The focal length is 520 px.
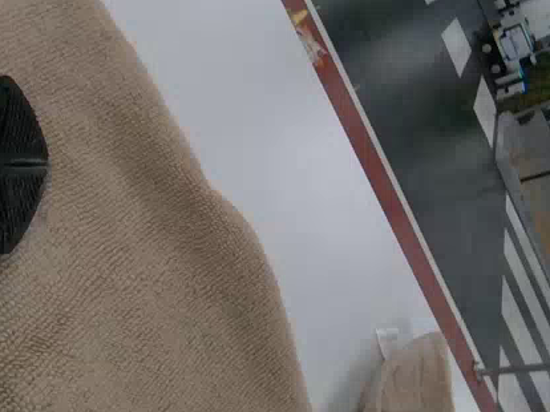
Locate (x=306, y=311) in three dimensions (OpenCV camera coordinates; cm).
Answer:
(1.9, 6.7, 34.4)

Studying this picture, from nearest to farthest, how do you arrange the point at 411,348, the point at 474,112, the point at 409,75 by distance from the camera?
1. the point at 411,348
2. the point at 409,75
3. the point at 474,112

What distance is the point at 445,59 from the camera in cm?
583.8

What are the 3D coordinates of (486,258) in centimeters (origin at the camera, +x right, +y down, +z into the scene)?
(169.3, 41.3, 442.7)

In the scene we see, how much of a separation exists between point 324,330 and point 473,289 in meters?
3.734

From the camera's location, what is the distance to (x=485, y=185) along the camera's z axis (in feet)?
17.601

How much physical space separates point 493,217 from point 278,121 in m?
5.191

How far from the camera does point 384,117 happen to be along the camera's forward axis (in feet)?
11.024

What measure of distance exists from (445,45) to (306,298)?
6.383m

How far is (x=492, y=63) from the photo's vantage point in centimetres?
882.5

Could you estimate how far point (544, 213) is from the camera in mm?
7564

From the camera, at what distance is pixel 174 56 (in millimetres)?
302

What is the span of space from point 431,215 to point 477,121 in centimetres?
308.7

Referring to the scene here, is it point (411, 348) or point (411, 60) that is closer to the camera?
point (411, 348)

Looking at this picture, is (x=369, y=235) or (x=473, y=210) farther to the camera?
(x=473, y=210)

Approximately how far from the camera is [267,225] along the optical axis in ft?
1.099

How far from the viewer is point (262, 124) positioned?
36.4 centimetres

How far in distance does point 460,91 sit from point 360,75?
10.145ft

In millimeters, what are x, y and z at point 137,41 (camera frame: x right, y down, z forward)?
(-76, -91, 278)

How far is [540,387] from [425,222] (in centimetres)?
218.4

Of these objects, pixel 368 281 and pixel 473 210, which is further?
pixel 473 210

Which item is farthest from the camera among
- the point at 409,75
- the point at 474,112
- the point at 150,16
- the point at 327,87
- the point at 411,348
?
the point at 474,112

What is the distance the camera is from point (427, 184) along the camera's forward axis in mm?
3679
